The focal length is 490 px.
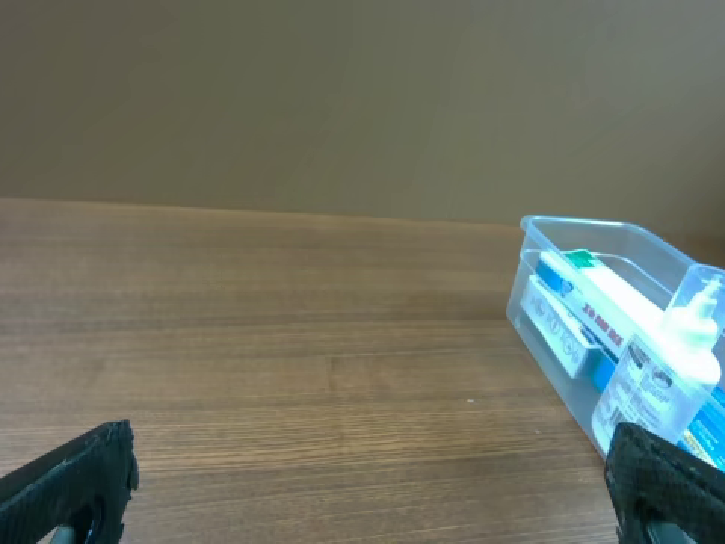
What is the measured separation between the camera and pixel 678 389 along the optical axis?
0.897 ft

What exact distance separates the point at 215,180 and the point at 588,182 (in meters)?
0.495

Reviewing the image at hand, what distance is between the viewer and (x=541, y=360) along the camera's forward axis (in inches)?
15.99

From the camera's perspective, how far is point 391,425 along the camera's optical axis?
33.5 centimetres

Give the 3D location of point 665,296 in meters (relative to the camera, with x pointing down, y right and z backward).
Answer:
(0.023, 0.275, -0.436)

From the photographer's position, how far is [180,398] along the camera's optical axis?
0.331 m

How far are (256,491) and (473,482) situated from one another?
0.132m

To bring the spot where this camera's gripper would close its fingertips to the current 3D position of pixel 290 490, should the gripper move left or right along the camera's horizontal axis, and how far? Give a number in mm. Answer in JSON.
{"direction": "left", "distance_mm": 43}

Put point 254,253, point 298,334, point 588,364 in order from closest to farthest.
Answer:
point 588,364
point 298,334
point 254,253

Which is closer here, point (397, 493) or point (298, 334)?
point (397, 493)

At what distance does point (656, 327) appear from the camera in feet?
0.980

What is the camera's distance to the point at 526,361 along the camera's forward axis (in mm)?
416

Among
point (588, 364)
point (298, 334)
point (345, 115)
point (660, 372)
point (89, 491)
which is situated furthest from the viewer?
point (345, 115)

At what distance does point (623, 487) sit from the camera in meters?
0.089

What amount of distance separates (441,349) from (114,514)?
1.135 feet

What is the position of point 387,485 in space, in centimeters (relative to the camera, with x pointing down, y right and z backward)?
(12.8, 1.5, -29.2)

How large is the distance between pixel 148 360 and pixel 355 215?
0.347m

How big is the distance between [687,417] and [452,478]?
143 mm

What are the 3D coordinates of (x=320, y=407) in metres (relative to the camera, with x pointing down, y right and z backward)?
(0.094, -0.029, -0.340)

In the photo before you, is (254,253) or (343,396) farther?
(254,253)

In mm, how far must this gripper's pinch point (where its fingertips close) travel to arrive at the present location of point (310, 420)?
245

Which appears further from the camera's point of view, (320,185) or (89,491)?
(320,185)

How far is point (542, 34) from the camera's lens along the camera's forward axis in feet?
1.834

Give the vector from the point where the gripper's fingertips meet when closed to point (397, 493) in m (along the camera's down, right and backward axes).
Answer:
(0.097, 0.019, -0.193)

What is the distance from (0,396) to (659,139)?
761mm

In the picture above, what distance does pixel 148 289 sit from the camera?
0.438 m

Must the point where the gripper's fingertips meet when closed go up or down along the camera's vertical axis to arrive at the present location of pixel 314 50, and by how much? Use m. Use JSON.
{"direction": "up", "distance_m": 0.275}
